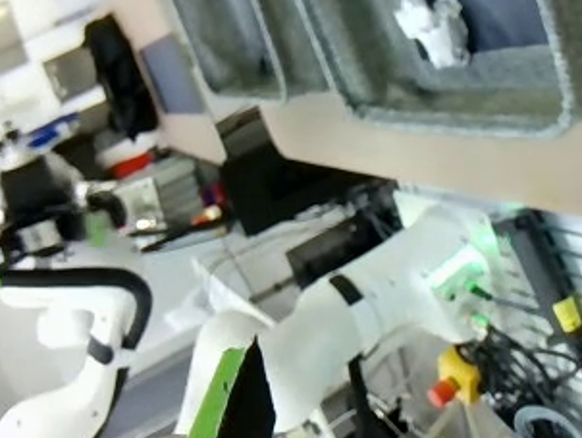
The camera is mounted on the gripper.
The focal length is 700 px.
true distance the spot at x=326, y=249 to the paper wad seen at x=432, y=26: 2429 mm
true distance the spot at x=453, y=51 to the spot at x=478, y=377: 678 mm
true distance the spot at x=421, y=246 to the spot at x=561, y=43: 626 mm
